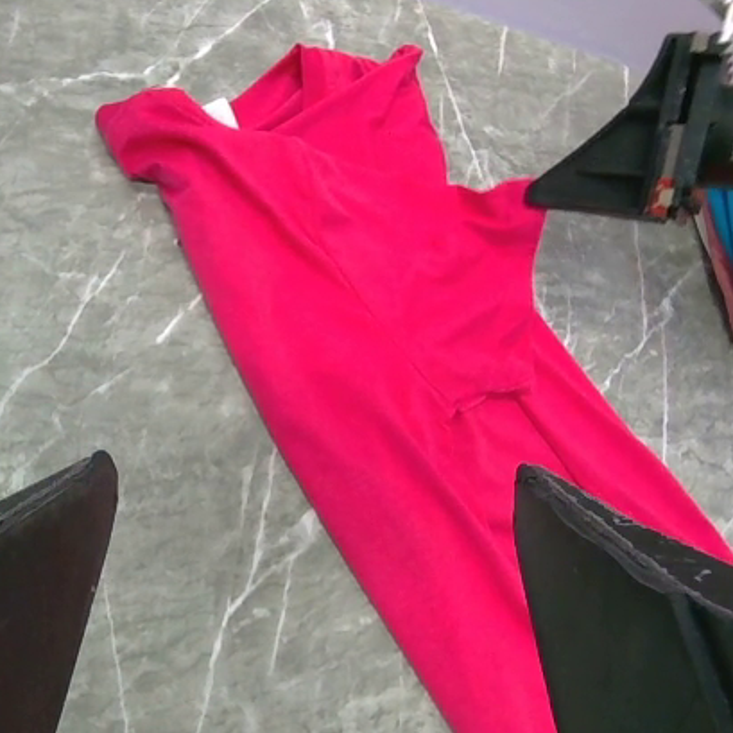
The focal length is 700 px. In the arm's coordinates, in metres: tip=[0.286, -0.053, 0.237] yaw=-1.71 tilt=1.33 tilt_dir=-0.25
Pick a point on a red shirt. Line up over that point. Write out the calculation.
Red shirt: at (368, 289)
Where the gripper would land: (135, 604)
Gap right in the picture ≈ 0.113 m
Gap up in the picture ≈ 0.196 m
Picture right, in the arm's axes = (cos(yaw), sin(yaw)) = (cos(-1.71), sin(-1.71)) = (-0.139, -0.990)
Picture up, in the arm's axes = (-sin(yaw), cos(yaw)) = (0.990, -0.139)
Move = gap right * picture right + gap up * picture up = 0.113 * (-0.139, -0.990) + 0.196 * (0.990, -0.139) = (0.178, -0.139) m
Goal = tip + move = (0.286, -0.053) + (0.178, -0.139) = (0.464, -0.192) m
Distance to move = sqrt(0.178^2 + (-0.139)^2) = 0.226 m
Lined up before moving (within 0.02 m)? 0.226 >= 0.02, so no
